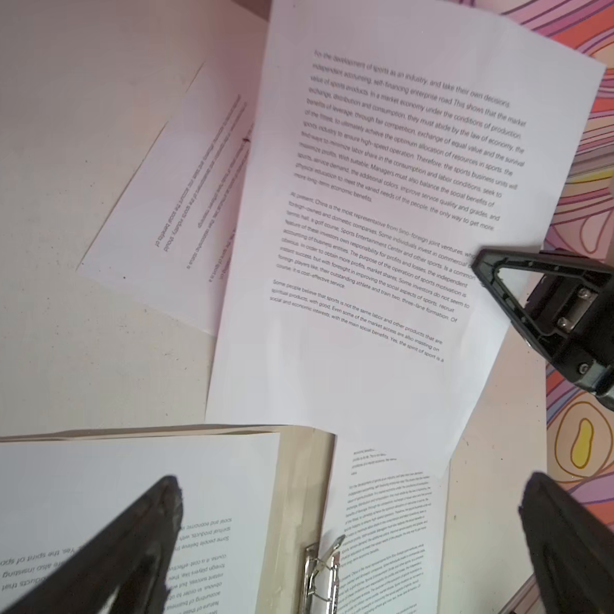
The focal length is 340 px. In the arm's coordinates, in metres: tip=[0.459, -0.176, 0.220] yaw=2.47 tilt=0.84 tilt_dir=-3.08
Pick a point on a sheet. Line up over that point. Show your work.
Sheet: at (422, 109)
Where the gripper would land: (162, 392)
Gap right in the picture ≈ 0.112 m
Gap up in the picture ≈ 0.171 m
Picture right, in the arm's axes = (cos(yaw), sin(yaw)) = (cos(2.47), sin(2.47)) = (-0.783, 0.622)
Picture up, in the arm's axes = (-sin(yaw), cos(yaw)) = (-0.622, -0.783)
Move = gap right * picture right + gap up * picture up = 0.112 * (-0.783, 0.622) + 0.171 * (-0.622, -0.783) = (-0.194, -0.064) m
Target = tip + move = (0.459, -0.176) + (-0.194, -0.064) = (0.265, -0.240) m
Length of the move = sqrt((-0.194)^2 + (-0.064)^2) = 0.204 m
Lined up already (within 0.02 m)? 0.204 >= 0.02, so no
